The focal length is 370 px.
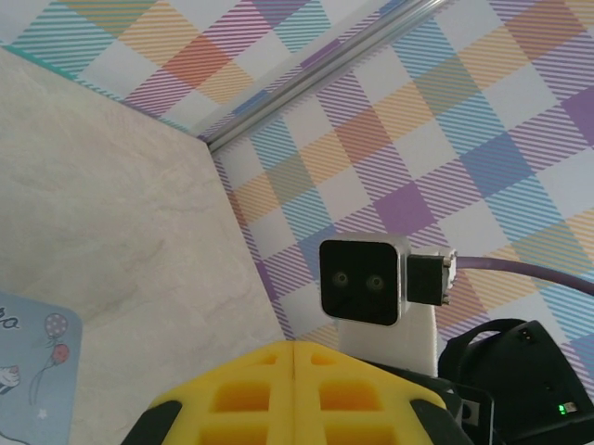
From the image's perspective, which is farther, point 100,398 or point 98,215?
point 98,215

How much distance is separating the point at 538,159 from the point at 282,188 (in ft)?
1.563

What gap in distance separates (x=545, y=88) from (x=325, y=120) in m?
0.393

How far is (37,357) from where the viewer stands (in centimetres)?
22.8

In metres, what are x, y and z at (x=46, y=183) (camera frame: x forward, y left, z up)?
(0.389, 0.264, 0.044)

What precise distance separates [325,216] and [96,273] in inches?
18.22

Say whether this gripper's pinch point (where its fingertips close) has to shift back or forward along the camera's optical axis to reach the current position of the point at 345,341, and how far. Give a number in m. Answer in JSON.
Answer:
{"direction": "forward", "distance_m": 0.097}

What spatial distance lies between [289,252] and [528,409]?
59.8cm

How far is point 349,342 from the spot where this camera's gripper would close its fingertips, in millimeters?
103

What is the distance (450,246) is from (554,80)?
1.082 ft

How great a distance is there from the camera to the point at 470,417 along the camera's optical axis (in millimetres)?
154

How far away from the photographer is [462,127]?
665 mm

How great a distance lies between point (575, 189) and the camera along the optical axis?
0.592 meters

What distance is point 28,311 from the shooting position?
0.775 feet

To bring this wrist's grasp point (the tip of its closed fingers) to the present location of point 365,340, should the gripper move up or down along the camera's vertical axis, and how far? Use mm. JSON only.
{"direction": "down", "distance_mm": 24}

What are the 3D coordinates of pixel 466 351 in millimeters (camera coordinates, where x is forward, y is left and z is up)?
(224, -108, -79)

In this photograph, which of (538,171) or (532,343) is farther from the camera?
(538,171)

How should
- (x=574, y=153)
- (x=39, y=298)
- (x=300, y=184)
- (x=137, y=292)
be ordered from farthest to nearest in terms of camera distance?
1. (x=300, y=184)
2. (x=574, y=153)
3. (x=137, y=292)
4. (x=39, y=298)

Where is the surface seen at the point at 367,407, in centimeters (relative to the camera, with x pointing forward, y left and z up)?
(7.1, -1.5, -3.6)

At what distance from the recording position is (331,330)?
72.7 cm

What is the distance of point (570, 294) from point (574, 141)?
9.94 inches

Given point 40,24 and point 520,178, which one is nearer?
point 40,24

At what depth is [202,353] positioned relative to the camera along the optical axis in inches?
18.67

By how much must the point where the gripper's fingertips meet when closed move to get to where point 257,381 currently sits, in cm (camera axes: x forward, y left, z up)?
(-2.2, 0.7, 0.5)

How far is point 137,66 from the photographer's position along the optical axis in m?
0.562

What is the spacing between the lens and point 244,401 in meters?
0.072

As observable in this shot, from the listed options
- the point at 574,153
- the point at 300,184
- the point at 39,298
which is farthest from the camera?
the point at 300,184
